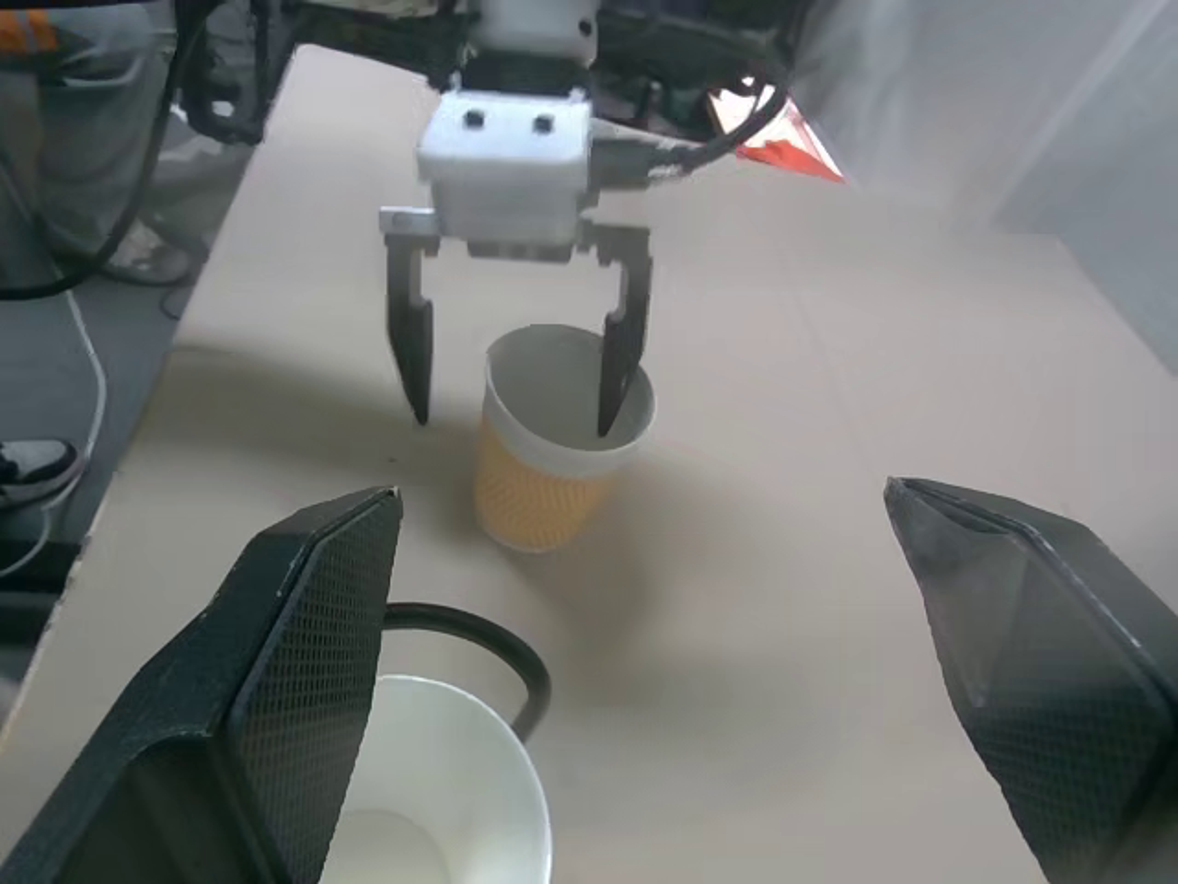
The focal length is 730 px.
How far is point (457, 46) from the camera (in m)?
0.237
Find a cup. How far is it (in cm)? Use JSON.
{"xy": [545, 474], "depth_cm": 28.8}
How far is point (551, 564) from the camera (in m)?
0.335
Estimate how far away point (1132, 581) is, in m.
0.068
